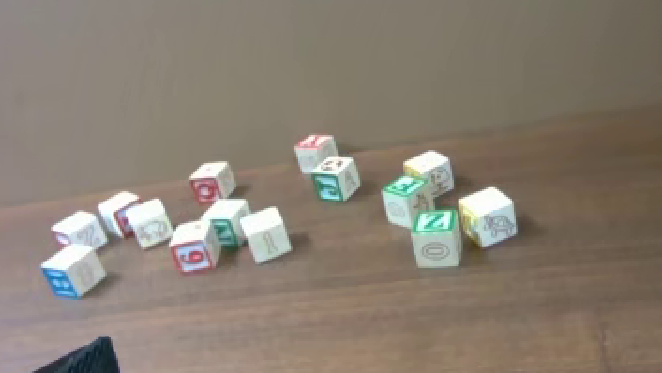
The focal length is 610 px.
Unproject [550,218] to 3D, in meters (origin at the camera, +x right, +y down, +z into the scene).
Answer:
(0.167, 0.025, 0.447)

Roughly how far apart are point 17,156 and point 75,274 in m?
0.268

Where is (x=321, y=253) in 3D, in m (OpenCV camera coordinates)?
(-0.005, 0.053, 0.486)

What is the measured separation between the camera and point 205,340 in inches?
16.94

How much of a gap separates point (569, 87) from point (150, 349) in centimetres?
43.6

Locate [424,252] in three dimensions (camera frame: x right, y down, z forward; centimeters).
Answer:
(6.8, 4.7, 43.1)

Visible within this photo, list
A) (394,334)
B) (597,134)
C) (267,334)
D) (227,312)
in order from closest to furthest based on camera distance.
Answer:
(394,334)
(267,334)
(227,312)
(597,134)

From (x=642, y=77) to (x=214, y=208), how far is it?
422 millimetres

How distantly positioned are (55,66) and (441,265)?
46.2 centimetres

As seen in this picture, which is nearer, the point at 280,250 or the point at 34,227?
the point at 280,250

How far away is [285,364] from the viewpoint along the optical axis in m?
0.387

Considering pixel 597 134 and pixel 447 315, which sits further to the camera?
pixel 597 134

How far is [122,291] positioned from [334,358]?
0.217 metres

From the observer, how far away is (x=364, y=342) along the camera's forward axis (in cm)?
38.6

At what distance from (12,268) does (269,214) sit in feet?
0.880

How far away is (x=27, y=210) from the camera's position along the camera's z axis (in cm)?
72.6

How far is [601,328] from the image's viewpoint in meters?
0.338

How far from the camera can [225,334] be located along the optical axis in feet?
1.411

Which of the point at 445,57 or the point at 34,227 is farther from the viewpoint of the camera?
the point at 34,227

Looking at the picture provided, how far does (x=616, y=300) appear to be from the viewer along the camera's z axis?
35.4 cm

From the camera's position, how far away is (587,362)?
320 mm

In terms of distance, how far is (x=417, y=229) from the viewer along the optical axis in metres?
0.429

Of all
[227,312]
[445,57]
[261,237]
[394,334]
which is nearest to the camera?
[394,334]
